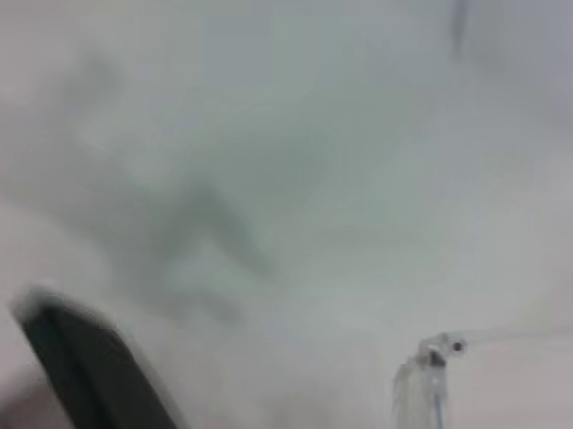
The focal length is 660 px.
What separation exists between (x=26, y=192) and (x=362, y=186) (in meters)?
0.23

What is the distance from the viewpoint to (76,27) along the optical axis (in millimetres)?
524

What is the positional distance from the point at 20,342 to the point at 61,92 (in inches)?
7.69

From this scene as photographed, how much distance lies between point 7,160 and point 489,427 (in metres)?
0.35

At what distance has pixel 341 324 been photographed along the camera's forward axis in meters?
0.39

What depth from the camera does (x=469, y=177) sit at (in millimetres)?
462

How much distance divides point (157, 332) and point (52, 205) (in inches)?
4.71

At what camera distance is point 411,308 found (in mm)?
399

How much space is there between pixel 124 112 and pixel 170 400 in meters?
0.22

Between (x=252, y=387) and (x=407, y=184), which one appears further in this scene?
(x=407, y=184)

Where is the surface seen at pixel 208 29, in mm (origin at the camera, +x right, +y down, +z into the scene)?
(-63, -148, 527)

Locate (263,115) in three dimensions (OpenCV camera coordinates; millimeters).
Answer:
(-17, -73, 486)

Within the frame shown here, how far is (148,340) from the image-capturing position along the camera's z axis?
38.3cm

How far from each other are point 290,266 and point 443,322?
97 mm

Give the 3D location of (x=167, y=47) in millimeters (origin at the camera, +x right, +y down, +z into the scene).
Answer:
(-93, -131, 516)

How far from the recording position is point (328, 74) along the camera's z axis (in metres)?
0.51

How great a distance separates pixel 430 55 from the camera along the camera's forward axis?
0.53 meters

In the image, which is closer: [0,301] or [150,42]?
[0,301]

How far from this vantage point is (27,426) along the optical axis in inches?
13.79

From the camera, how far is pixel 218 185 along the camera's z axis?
0.45m
